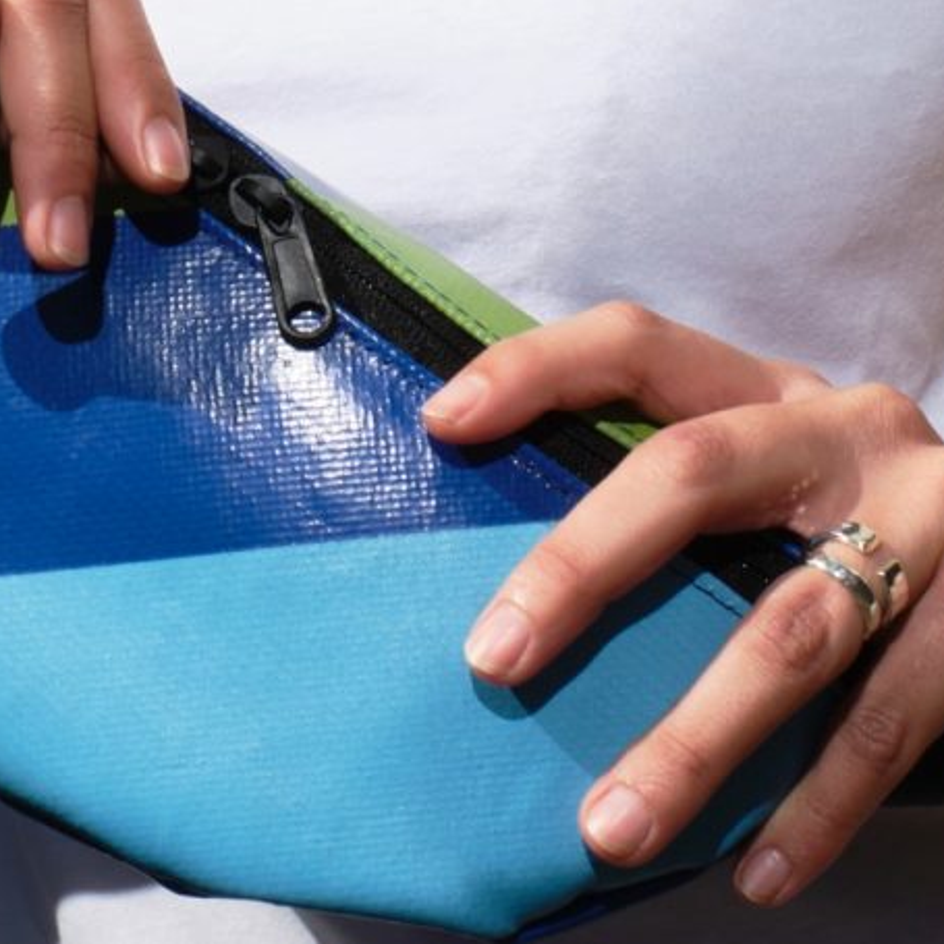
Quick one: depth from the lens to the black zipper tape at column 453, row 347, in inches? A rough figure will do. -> 20in.
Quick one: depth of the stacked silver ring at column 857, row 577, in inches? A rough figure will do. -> 19in.
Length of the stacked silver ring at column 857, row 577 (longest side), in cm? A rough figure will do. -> 2cm.
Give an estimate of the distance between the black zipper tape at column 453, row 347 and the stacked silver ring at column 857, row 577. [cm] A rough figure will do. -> 8cm.
